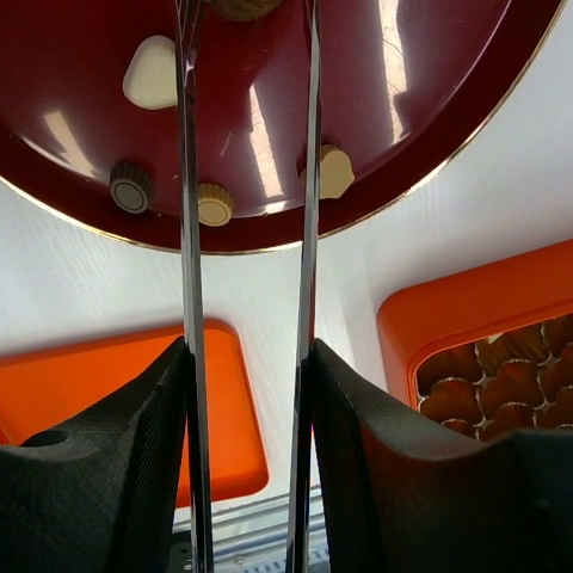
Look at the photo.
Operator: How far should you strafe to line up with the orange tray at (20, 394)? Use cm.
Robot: 16.1 cm left
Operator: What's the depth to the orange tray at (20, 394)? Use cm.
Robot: ~32.3 cm
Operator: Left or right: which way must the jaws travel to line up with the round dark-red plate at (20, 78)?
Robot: Left
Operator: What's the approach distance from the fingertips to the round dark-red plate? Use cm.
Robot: ~13.2 cm
